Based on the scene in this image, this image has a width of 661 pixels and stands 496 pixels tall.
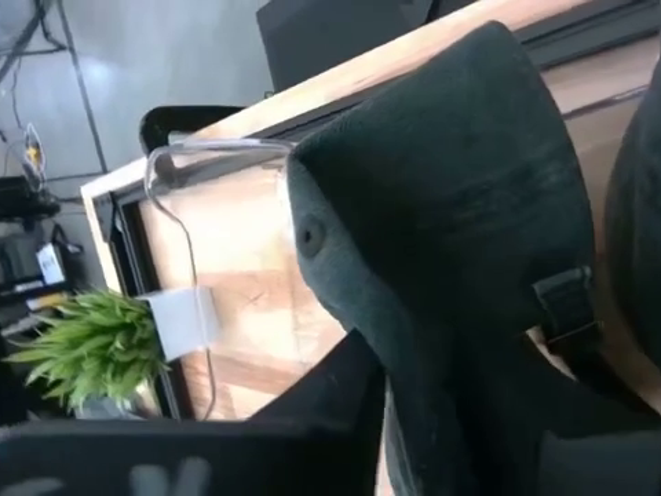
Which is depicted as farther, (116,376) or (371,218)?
(116,376)

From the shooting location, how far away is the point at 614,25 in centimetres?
19.1

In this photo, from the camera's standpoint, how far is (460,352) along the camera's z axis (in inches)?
3.44

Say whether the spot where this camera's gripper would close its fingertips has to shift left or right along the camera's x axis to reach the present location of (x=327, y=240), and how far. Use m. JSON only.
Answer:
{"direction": "left", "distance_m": 0.022}

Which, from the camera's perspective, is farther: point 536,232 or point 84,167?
point 84,167

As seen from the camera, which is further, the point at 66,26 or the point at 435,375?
the point at 66,26

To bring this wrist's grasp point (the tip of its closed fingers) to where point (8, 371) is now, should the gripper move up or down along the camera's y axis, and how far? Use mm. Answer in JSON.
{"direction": "down", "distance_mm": 224}

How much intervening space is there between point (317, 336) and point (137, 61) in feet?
7.33

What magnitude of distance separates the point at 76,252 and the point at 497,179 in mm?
3640

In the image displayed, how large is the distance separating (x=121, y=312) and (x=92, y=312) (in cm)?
2.4

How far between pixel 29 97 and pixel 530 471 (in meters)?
3.98

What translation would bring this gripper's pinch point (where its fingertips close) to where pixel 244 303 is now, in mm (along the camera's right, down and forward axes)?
(-107, 37, 354)

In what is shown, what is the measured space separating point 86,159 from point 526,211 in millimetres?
3189

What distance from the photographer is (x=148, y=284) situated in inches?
22.89

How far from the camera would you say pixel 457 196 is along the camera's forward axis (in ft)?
0.34

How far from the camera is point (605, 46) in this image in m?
0.20

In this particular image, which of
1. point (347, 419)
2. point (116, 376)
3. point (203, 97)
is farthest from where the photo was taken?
point (203, 97)

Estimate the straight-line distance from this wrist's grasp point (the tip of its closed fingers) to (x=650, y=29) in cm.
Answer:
18.2

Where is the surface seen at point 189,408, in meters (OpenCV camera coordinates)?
(-0.184, 0.211, 0.605)

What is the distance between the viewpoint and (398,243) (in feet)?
0.34

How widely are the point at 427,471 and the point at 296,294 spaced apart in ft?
1.05

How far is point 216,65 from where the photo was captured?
1779 millimetres

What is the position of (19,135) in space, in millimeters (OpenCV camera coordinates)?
(-2250, -818, 3479)

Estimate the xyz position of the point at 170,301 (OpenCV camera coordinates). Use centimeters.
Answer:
(-15.9, 5.3, 46.3)

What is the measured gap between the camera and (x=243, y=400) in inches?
19.97

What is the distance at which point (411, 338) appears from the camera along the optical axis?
3.21 inches

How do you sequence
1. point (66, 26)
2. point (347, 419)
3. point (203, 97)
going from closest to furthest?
point (347, 419), point (203, 97), point (66, 26)
